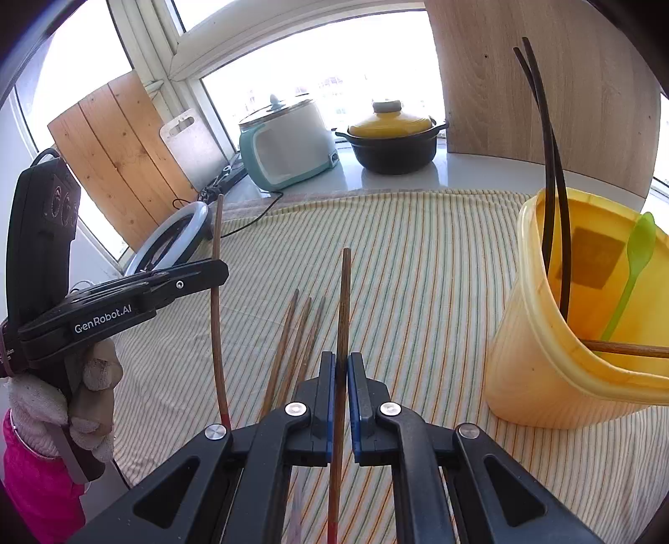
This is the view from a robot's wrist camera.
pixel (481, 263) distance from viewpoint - 25 centimetres
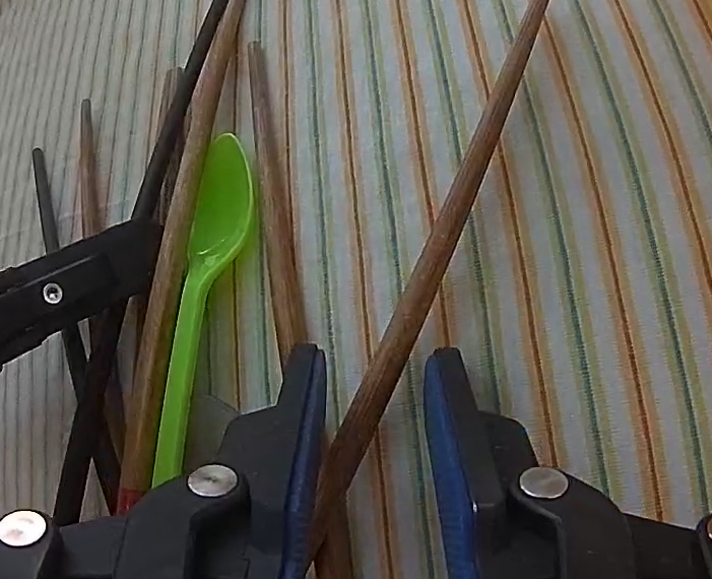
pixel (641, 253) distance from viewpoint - 12 centimetres
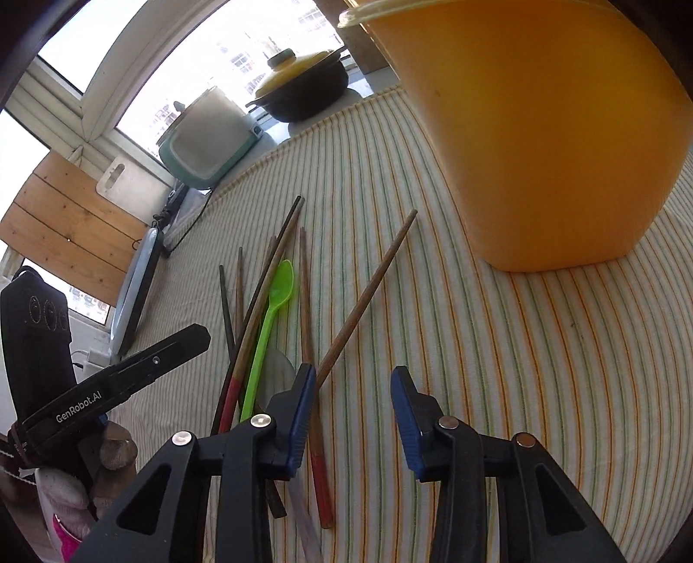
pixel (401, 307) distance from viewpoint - 15 centimetres
